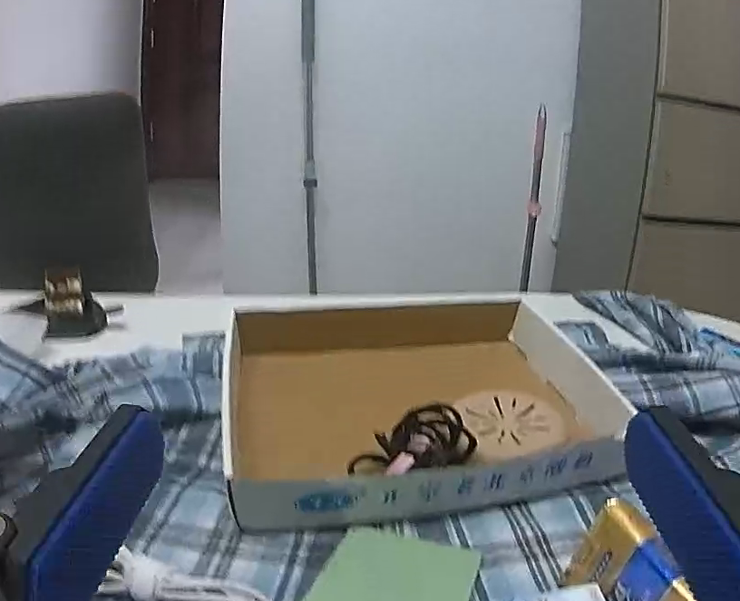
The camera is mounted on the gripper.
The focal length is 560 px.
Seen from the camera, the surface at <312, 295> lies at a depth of 62.7in.
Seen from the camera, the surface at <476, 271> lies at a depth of 62.5in.
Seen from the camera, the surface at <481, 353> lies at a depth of 17.8in.
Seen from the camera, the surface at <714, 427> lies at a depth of 13.5in.
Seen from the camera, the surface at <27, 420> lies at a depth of 10.3in.
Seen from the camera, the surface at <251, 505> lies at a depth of 10.3in.
